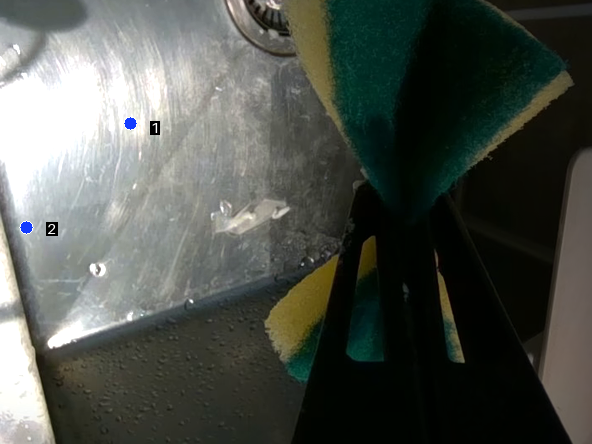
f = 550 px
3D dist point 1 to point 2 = 4 inches
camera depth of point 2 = 16 inches
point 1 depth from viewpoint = 16 inches
